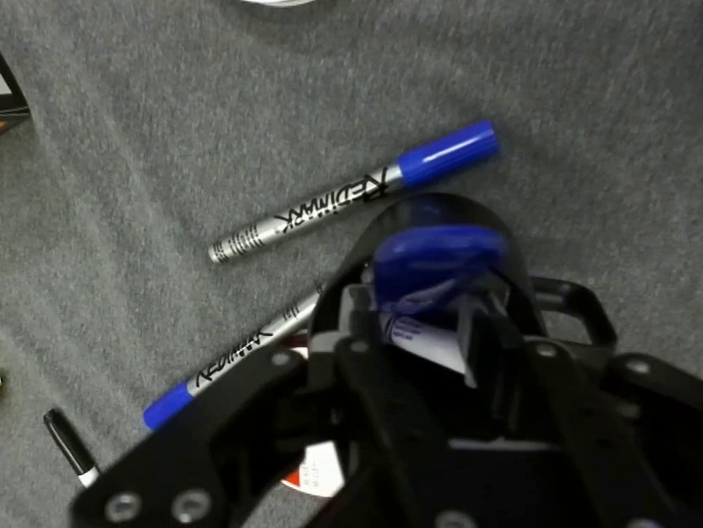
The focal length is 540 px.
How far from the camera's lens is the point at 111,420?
372mm

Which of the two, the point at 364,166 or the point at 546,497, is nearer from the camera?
the point at 546,497

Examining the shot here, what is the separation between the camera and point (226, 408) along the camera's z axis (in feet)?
0.329

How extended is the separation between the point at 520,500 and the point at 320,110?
21.9cm

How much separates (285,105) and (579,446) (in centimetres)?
22.4

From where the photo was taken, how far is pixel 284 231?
28.4 centimetres

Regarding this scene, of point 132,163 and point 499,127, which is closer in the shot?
point 499,127

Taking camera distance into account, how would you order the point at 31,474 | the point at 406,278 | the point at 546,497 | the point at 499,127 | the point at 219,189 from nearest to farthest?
the point at 546,497 → the point at 406,278 → the point at 499,127 → the point at 219,189 → the point at 31,474

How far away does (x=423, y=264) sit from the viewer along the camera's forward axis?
178 mm

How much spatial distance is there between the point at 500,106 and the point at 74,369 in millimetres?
320

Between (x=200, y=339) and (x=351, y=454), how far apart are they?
24.2 centimetres

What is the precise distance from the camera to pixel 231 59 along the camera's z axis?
0.884ft

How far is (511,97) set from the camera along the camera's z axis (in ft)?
0.811

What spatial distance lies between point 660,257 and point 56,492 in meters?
0.446

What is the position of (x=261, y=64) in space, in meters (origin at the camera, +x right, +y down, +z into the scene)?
(-0.045, -0.099, 0.267)

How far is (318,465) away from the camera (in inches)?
12.15

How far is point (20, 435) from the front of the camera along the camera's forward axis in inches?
15.78

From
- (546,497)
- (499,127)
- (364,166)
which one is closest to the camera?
(546,497)

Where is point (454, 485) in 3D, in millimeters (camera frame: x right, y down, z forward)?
(14, 31, 76)

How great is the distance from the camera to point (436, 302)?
185 mm

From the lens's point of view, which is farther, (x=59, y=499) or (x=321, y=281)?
(x=59, y=499)

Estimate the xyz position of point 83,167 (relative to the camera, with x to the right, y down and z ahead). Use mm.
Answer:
(-158, -57, 309)
